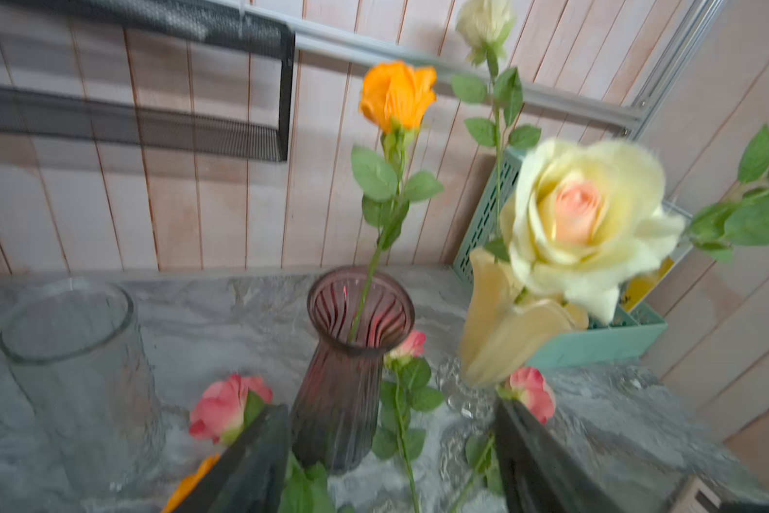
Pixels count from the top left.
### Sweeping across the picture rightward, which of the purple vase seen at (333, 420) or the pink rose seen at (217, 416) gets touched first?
The pink rose.

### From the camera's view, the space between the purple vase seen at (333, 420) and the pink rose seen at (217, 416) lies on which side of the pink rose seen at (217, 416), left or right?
Right.

